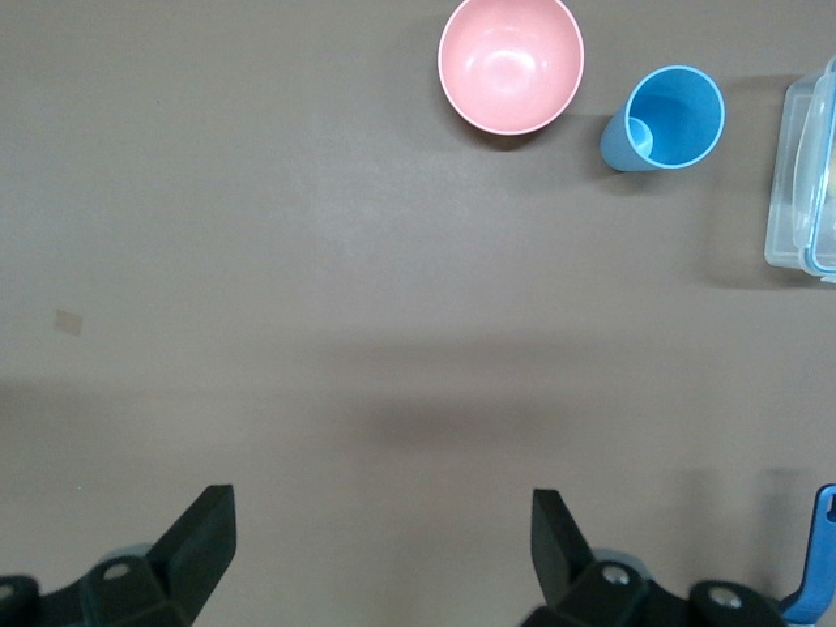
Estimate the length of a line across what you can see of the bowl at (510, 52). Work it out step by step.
True span: about 13.6 cm
Edges: (438, 67), (583, 67)
Span in pixels = 583 - 438 = 145 px
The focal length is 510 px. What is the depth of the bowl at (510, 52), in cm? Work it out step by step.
Distance from the camera = focal length * true span / span in pixels = 510 * 13.6 / 145 = 47.8 cm
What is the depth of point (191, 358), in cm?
56.2
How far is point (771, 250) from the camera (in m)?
0.53
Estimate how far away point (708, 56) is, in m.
0.52
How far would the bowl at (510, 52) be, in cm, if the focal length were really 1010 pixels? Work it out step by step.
Distance from the camera = focal length * true span / span in pixels = 1010 * 13.6 / 145 = 94.7 cm
